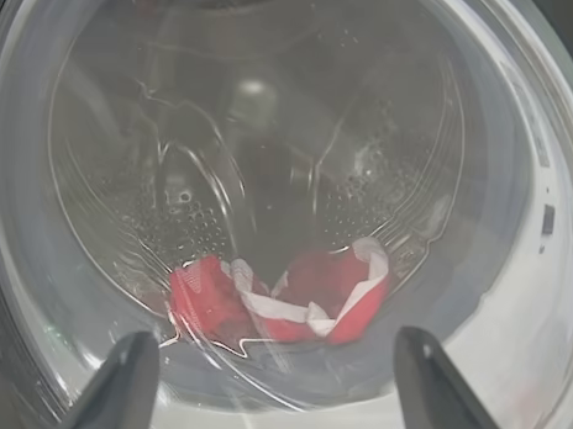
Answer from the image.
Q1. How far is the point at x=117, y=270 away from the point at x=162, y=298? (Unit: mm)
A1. About 41 mm apart.

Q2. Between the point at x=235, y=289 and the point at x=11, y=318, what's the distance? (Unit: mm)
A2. Close to 166 mm.

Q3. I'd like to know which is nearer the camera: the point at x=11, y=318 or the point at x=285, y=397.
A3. Going with the point at x=11, y=318.

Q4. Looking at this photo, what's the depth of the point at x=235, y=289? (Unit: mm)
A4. Maybe 466 mm.

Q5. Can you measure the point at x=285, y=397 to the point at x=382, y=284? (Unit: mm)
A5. Roughly 111 mm in a straight line.

